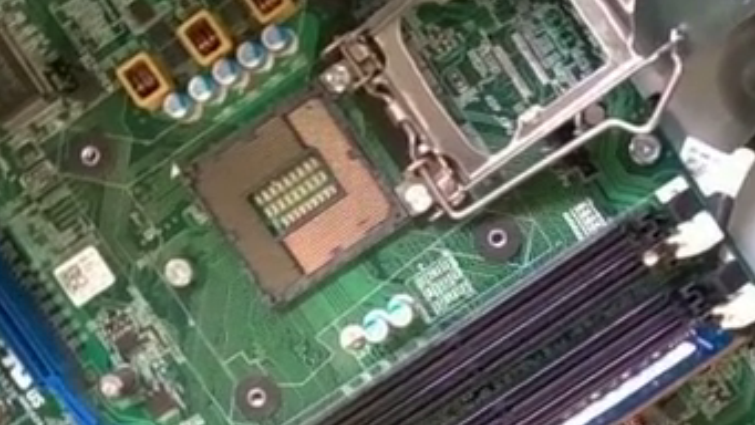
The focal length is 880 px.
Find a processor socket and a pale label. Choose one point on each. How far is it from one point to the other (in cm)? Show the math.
Processor socket: pixel (302, 202), depth ~ 22.3 cm
Pale label: pixel (601, 397), depth ~ 20.9 cm
Difference in the image plane ~ 8.8 cm
Depth difference = 22.3 - 20.9 = 1.4 cm
Distance = sqrt(difference in the image plane**2 + depth difference**2) = sqrt(8.8**2 + 1.4**2) = 8.9 cm
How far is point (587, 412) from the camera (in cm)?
20.3
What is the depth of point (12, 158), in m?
0.22
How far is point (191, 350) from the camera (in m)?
0.23
